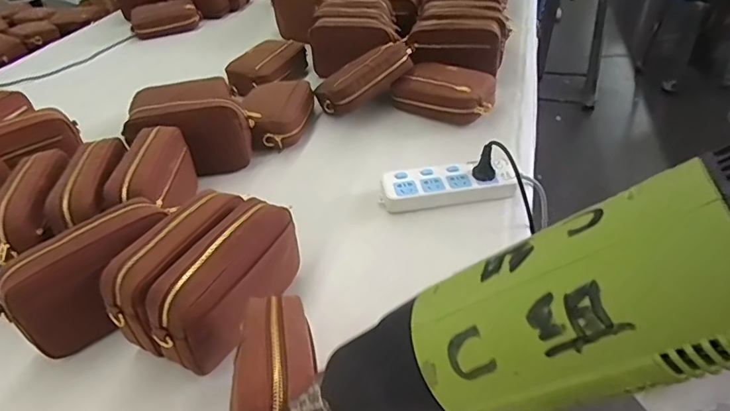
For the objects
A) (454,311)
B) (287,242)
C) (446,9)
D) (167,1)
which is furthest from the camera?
(167,1)

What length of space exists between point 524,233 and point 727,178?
0.537 m

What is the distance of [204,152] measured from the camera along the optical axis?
78.7 cm

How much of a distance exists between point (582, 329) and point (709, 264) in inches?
1.79

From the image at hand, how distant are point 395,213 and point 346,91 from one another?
28.2 cm

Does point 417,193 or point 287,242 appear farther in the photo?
point 417,193

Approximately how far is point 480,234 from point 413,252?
10.1 cm

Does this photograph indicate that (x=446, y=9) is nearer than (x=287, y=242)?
No

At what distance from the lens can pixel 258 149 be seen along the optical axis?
83.9cm

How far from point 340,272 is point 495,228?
233 mm

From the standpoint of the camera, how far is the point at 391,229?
70.1 centimetres

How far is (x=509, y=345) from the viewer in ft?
0.628

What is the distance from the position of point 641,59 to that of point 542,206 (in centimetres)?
199.7

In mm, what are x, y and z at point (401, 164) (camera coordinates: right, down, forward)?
(71, -80, 938)

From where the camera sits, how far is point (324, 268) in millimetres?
648

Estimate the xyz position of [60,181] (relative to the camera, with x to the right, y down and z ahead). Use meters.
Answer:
(-0.389, -0.031, 0.619)

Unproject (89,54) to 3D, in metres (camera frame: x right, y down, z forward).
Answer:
(-0.776, -0.427, 1.366)

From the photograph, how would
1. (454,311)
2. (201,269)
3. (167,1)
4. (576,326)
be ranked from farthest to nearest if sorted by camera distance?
(167,1) → (201,269) → (454,311) → (576,326)

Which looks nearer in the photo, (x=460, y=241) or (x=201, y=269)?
(x=201, y=269)

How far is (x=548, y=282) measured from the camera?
0.184 meters

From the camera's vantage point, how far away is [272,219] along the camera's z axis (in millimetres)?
560

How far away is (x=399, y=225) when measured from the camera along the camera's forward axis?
2.303 feet

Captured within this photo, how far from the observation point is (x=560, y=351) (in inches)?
7.10
